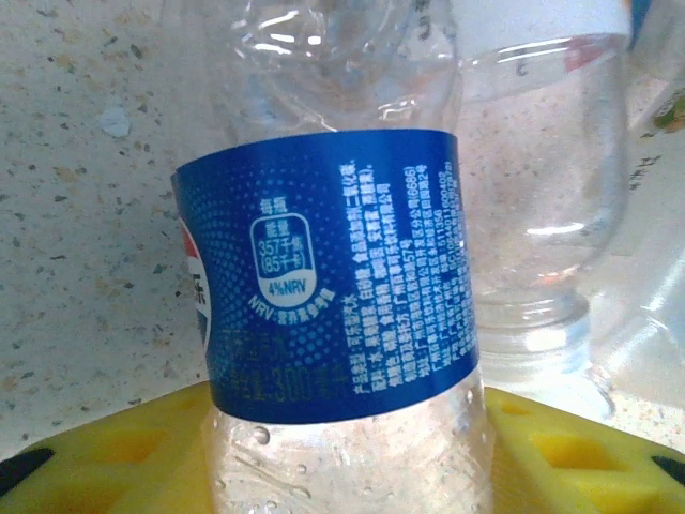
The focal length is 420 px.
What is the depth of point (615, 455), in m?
0.065
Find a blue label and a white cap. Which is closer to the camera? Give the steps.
Blue label: pixel (326, 245), depth ≈ 6.1 cm
White cap: pixel (490, 26), depth ≈ 8.5 cm
Depths: 6.1 < 8.5
Closer to the camera: blue label
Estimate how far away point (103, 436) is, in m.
0.069
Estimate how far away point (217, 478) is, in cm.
7.0
